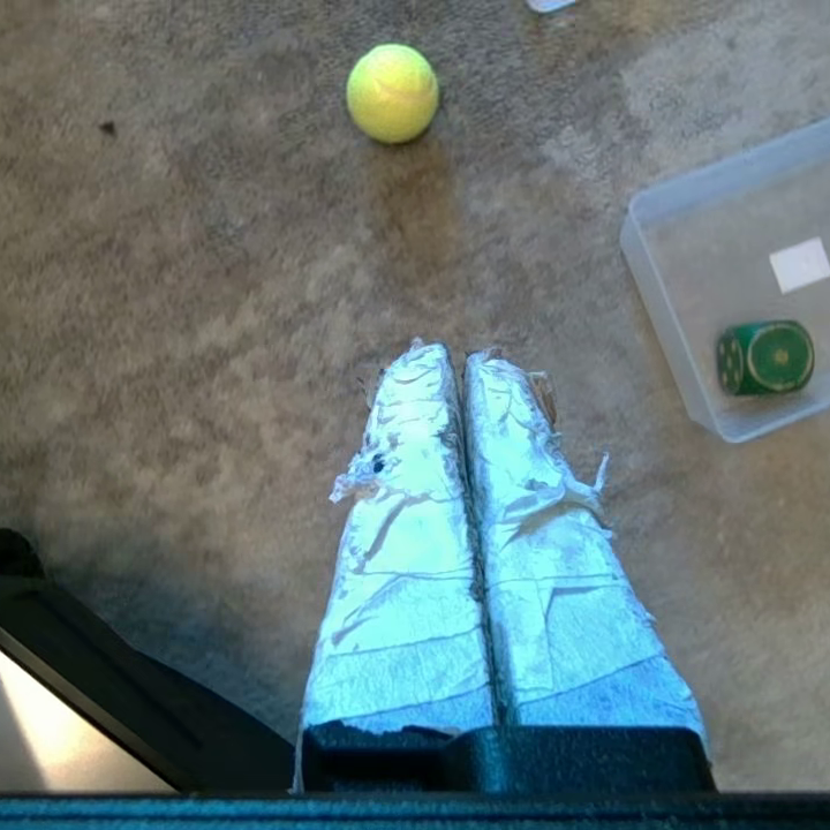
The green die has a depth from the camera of 50.4 cm.
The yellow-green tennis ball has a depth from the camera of 50.6 cm.
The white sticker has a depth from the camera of 55.1 cm.
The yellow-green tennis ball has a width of 6.5 cm.
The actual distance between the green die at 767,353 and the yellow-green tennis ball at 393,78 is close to 31.6 cm.
